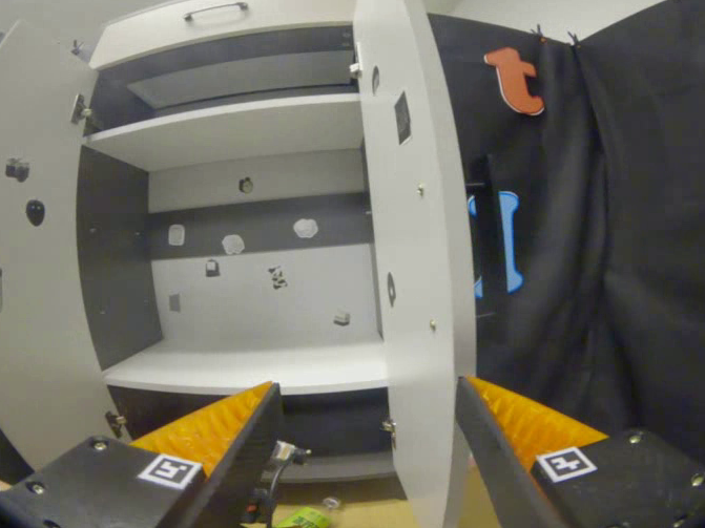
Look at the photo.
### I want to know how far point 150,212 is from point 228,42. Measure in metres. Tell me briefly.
About 0.446 m apart.

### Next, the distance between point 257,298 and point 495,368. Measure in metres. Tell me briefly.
Roughly 0.670 m.

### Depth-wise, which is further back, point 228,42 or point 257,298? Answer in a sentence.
Point 257,298, it's more distant.

